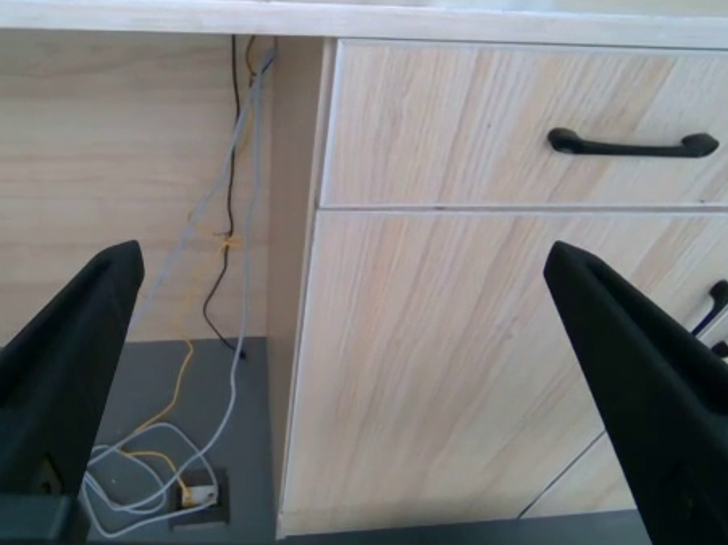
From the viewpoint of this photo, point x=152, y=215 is 94 centimetres away.
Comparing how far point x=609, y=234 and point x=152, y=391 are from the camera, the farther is point x=152, y=391.
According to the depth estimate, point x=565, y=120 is 40 centimetres from the camera.
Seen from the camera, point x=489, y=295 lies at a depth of 55 centimetres.
